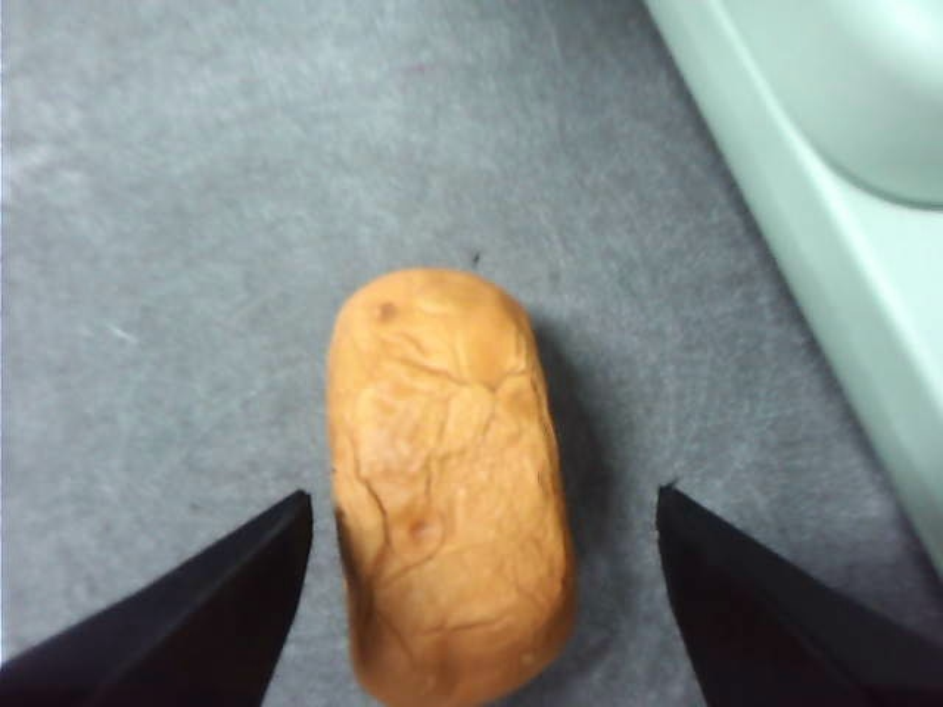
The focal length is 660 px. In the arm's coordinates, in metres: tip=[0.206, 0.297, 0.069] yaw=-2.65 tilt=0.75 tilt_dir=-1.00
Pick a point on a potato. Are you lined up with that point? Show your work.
Potato: pixel (450, 486)
Spot straight below the gripper: (488, 510)
Offset right in the picture ≈ -0.007 m
Offset up in the picture ≈ 0.004 m
Picture right, in the arm's axes = (cos(yaw), sin(yaw)) = (cos(-2.65), sin(-2.65)) = (-0.882, -0.472)
Picture up, in the arm's axes = (-sin(yaw), cos(yaw)) = (0.472, -0.882)
Move = offset right × picture right + offset up × picture up = -0.007 × (-0.882, -0.472) + 0.004 × (0.472, -0.882) = (0.008, 0.000) m
Target = tip + move = (0.206, 0.297) + (0.008, 0.000) = (0.214, 0.297) m
Distance to move = √(0.008² + 0.000²) = 0.008 m
Lined up (within 0.02 m)? 0.008 < 0.02, so yes
